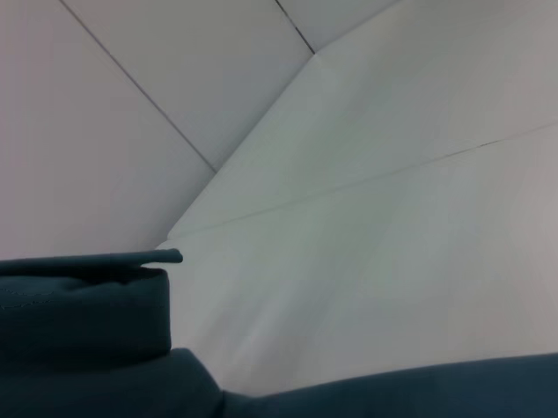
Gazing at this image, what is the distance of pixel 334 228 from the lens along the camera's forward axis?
0.527 m

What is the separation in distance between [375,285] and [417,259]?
3.8 centimetres

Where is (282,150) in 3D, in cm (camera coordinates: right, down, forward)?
(0.6, -9.4, 85.0)

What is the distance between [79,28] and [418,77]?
0.575 m

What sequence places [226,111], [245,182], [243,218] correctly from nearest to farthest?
[243,218] < [245,182] < [226,111]

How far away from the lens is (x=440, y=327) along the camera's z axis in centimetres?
33.0

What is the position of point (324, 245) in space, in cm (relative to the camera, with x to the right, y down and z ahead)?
(4.4, 3.5, 51.5)

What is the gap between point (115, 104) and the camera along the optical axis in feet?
3.076

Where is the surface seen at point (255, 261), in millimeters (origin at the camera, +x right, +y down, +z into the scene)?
(-26, 59, 592)

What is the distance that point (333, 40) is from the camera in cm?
118.9

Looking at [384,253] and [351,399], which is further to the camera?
[384,253]

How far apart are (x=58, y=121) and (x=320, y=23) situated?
1.948 ft

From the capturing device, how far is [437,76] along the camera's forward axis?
0.656 meters

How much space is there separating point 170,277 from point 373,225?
36.2 cm

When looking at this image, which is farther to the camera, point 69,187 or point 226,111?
point 226,111

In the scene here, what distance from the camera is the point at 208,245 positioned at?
2.432 ft

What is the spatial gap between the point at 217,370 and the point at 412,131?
323mm

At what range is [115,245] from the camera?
0.914 m

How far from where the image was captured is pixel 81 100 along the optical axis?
902 mm

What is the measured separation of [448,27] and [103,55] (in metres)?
0.568

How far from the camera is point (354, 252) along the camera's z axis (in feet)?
1.532

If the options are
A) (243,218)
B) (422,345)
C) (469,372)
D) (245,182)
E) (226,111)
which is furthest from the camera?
(226,111)

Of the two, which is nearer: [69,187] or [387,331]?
[387,331]
